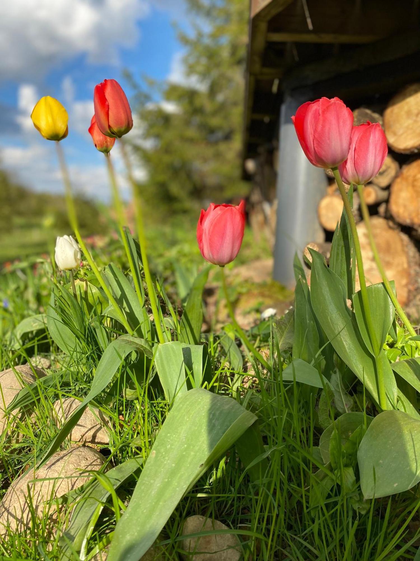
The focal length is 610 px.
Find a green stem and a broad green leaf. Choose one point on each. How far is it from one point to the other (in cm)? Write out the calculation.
Green stem: pixel (363, 290), depth ≈ 66.0 cm
Broad green leaf: pixel (345, 328), depth ≈ 70.8 cm
Difference in the image plane ≈ 4.6 cm
Depth difference = 70.8 - 66.0 = 4.8 cm
Total distance = √(difference in the image plane² + depth difference²) = √(4.6² + 4.8²) = 6.6 cm
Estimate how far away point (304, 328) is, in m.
0.751
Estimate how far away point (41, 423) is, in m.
0.768
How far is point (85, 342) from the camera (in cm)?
80.8
